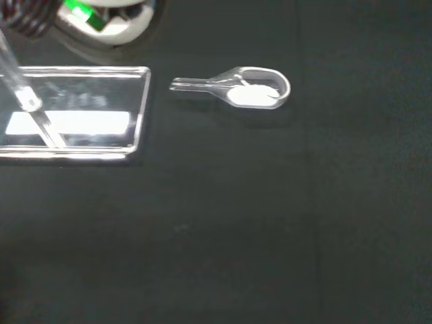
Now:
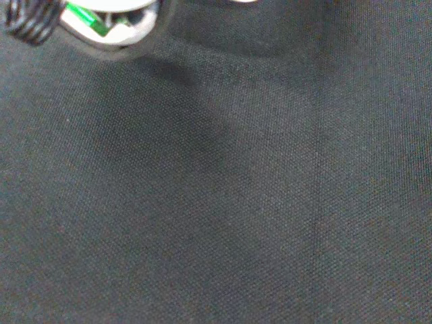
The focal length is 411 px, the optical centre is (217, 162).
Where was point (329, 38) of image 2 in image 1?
[308, 113]
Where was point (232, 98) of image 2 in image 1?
[275, 143]
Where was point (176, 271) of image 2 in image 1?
[268, 201]
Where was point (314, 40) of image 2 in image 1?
[302, 116]
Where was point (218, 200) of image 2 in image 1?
[277, 178]
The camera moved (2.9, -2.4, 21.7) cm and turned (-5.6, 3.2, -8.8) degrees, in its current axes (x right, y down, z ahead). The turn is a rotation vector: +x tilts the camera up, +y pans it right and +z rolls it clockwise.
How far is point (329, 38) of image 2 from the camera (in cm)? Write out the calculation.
Match in image 1: (308, 113)
Lens distortion: small
Corrected for the turn = (308, 113) rotated by (5.6, -3.2, 8.8) degrees = (295, 86)
Shift in y = 86 − 38 = 48 px
Pixels from centre = 86 − 162 = -76 px
Depth = (focal length × move down − pixels from centre × move ahead) / shift = (411 × (-2.4) − (-76) × 21.7) / 48 = (-986.4 − (-1649.2)) / 48 = 662.8 / 48 = 13.8 cm
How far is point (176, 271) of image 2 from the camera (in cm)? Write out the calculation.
Match in image 1: (268, 201)
Lens distortion: small
Corrected for the turn = (268, 201) rotated by (5.6, -3.2, 8.8) degrees = (241, 166)
Shift in y = 166 − 271 = -105 px
Pixels from centre = 166 − 162 = 4 px
Depth = (focal length × move down − pixels from centre × move ahead) / shift = (411 × (-2.4) − 4 × 21.7) / (-105) = (-986.4 − 86.8) / (-105) = -1073.2 / (-105) = 10.2 cm
